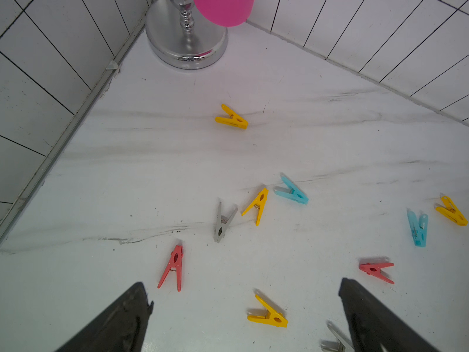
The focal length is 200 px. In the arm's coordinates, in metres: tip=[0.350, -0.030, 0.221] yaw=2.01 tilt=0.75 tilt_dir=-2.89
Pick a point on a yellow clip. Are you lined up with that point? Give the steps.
Yellow clip: at (236, 121)
Going straight down, the gripper lands at: (213, 251)
Gap right in the picture ≈ 0.032 m
Gap up in the picture ≈ 0.198 m
Picture right, in the arm's axes = (cos(yaw), sin(yaw)) = (cos(2.01), sin(2.01)) = (-0.425, 0.905)
Picture up, in the arm's axes = (-sin(yaw), cos(yaw)) = (-0.905, -0.425)
Move = gap right × picture right + gap up × picture up = 0.032 × (-0.425, 0.905) + 0.198 × (-0.905, -0.425) = (-0.193, -0.055) m
Goal = tip + move = (0.350, -0.030) + (-0.193, -0.055) = (0.157, -0.085) m
Length of the move = √((-0.193)² + (-0.055)²) = 0.201 m
Lined up (within 0.02 m)? 0.201 ≥ 0.02, so no
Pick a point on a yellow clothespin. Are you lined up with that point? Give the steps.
Yellow clothespin: at (258, 203)
Going straight down, the gripper lands at: (213, 251)
Gap right in the picture ≈ 0.067 m
Gap up in the picture ≈ 0.067 m
Picture right, in the arm's axes = (cos(yaw), sin(yaw)) = (cos(2.01), sin(2.01)) = (-0.425, 0.905)
Picture up, in the arm's axes = (-sin(yaw), cos(yaw)) = (-0.905, -0.425)
Move = gap right × picture right + gap up × picture up = 0.067 × (-0.425, 0.905) + 0.067 × (-0.905, -0.425) = (-0.089, 0.032) m
Goal = tip + move = (0.350, -0.030) + (-0.089, 0.032) = (0.261, 0.002) m
Length of the move = √((-0.089)² + 0.032²) = 0.095 m
Lined up (within 0.02 m)? 0.095 ≥ 0.02, so no
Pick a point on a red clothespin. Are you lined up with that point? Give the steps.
Red clothespin: at (176, 262)
Going straight down, the gripper lands at: (213, 251)
Gap right in the picture ≈ -0.052 m
Gap up in the picture ≈ -0.012 m
Picture right, in the arm's axes = (cos(yaw), sin(yaw)) = (cos(2.01), sin(2.01)) = (-0.425, 0.905)
Picture up, in the arm's axes = (-sin(yaw), cos(yaw)) = (-0.905, -0.425)
Move = gap right × picture right + gap up × picture up = -0.052 × (-0.425, 0.905) + (-0.012) × (-0.905, -0.425) = (0.033, -0.042) m
Goal = tip + move = (0.350, -0.030) + (0.033, -0.042) = (0.383, -0.072) m
Length of the move = √(0.033² + (-0.042)²) = 0.053 m
Lined up (within 0.02 m)? 0.053 ≥ 0.02, so no
